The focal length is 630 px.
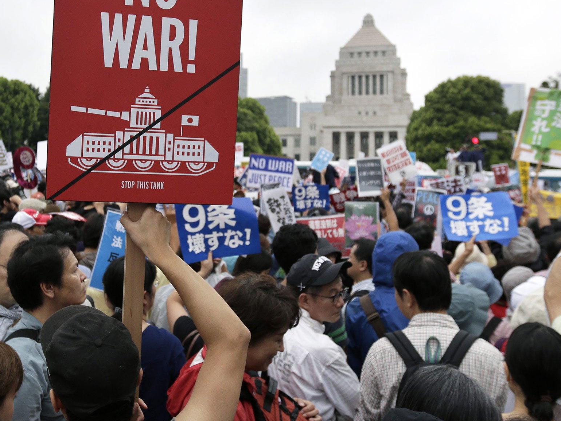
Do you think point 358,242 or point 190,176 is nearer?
point 190,176

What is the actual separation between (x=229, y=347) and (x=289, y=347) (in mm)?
1317

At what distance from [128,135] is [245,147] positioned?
65.3 metres

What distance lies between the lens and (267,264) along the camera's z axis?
4476mm

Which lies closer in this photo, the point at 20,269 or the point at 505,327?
the point at 20,269

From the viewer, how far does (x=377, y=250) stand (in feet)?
11.8

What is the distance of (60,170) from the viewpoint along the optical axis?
1.77 metres

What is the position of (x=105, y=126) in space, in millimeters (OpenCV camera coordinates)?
(-506, -244, 1802)

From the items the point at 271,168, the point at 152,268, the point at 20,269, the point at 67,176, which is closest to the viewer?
the point at 67,176

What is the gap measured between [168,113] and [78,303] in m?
1.19

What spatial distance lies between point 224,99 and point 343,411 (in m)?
1.59

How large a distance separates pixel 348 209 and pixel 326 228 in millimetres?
589

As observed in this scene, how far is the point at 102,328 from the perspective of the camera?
62.0 inches

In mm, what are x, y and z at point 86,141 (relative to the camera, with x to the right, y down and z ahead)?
(-558, -200, 1793)

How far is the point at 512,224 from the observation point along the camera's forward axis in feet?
19.7

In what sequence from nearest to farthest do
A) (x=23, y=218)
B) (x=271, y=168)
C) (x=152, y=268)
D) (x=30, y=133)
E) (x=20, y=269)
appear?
(x=20, y=269), (x=152, y=268), (x=23, y=218), (x=271, y=168), (x=30, y=133)

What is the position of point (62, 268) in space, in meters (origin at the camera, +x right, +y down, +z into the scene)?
(-0.88, 0.24, 2.54)

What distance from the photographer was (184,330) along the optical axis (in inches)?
128

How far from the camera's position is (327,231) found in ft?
21.9

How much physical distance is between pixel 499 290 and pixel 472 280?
30 cm

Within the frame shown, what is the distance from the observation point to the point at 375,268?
3.59 m

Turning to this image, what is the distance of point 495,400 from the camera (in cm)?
264
